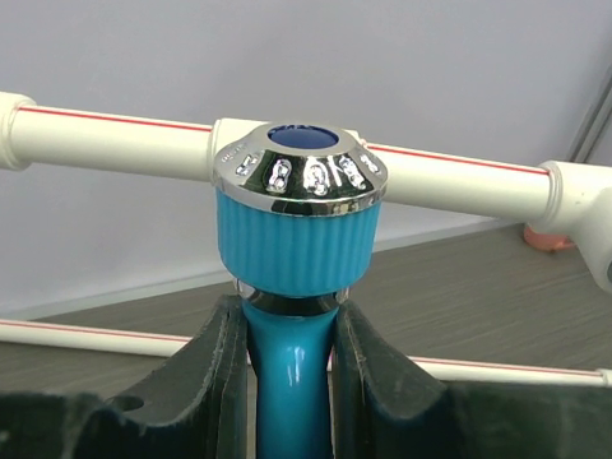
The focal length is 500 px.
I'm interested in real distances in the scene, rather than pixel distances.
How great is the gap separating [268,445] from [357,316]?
0.040 m

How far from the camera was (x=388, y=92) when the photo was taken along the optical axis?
0.676m

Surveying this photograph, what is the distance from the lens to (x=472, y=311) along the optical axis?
71.8 cm

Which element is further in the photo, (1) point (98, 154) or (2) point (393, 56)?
(2) point (393, 56)

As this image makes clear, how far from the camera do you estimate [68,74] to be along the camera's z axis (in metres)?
0.507

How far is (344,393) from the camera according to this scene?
0.307ft

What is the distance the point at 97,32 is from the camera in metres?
0.496

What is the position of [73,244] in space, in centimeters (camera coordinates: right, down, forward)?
(-29.1, 1.8, 62.2)

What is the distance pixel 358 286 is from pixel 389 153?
52.9 centimetres

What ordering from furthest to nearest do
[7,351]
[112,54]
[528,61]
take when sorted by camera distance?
[528,61], [7,351], [112,54]

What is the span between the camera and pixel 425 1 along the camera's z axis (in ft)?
2.027

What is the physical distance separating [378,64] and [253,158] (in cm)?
58.2

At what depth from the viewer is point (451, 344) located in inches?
26.02

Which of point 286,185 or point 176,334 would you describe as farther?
point 176,334

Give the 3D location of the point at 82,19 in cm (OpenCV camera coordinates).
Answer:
(-21.5, -20.1, 48.4)

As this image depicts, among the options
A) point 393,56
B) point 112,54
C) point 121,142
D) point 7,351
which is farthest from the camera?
point 393,56

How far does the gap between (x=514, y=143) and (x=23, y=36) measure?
71.3 centimetres

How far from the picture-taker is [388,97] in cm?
68.0

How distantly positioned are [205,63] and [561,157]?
0.674 metres

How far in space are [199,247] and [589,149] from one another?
0.701m

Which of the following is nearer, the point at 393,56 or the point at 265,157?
the point at 265,157

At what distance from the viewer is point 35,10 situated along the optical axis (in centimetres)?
46.5

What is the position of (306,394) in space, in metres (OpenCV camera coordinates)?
(0.000, 0.041, 0.122)
